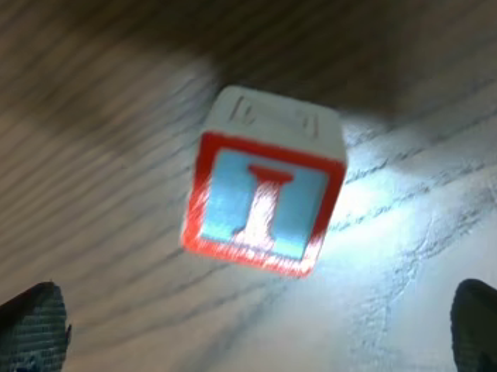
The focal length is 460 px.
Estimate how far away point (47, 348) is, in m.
0.087
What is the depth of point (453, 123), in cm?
11.4
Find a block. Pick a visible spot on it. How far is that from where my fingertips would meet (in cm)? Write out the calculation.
Where the fingertips would meet: at (251, 318), depth ≈ 9.5 cm
Block: at (271, 165), depth ≈ 8.8 cm
Ahead = object depth - fingertip depth = 8.8 - 9.5 = -0.7 cm
Right of the fingertips ≈ 0.4 cm
Down from the fingertips ≈ -3.2 cm
Total distance = sqrt(ahead^2 + right^2 + down^2) = sqrt((-0.7)^2 + 0.4^2 + (-3.2)^2) = 3.3 cm
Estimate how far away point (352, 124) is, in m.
0.117
